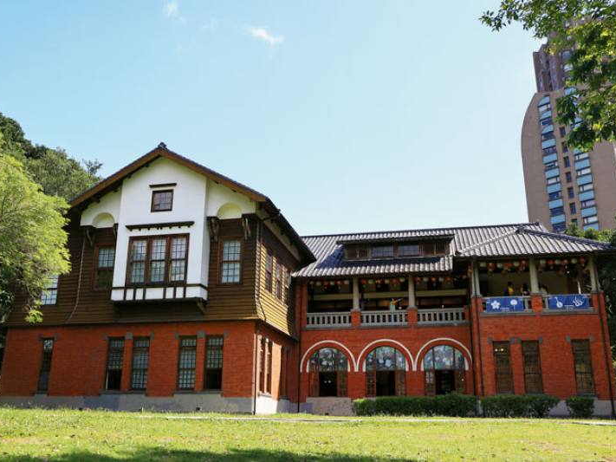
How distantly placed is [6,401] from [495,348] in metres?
21.8

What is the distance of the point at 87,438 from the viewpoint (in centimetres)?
1186

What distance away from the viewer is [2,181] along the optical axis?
19.8 meters

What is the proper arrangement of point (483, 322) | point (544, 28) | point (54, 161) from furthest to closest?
1. point (54, 161)
2. point (483, 322)
3. point (544, 28)

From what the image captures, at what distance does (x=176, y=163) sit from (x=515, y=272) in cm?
1760

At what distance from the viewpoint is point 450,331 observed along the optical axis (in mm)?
28031

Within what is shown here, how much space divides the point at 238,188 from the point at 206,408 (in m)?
9.02

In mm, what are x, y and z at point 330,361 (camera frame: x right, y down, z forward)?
(1126, 6504, 29081)

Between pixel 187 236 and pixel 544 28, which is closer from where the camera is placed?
pixel 544 28

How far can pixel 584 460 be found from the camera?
11.2m

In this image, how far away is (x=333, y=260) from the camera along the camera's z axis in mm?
31753

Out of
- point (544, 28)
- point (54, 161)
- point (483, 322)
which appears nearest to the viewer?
point (544, 28)

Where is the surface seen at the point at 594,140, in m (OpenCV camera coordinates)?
(6.11, -1.92, 12.39)

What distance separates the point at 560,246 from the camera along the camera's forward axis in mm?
26839

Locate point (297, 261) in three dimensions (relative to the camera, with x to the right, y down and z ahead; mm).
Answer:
(-569, 1656, 31717)

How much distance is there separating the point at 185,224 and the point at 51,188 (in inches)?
732

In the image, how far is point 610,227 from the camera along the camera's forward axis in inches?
3087

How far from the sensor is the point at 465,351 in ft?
90.5

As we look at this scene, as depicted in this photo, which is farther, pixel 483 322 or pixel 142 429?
pixel 483 322

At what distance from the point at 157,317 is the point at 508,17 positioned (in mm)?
17718

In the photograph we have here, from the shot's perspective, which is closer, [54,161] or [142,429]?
[142,429]

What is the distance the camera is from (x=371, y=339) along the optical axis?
1132 inches

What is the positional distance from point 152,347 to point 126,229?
5.28m
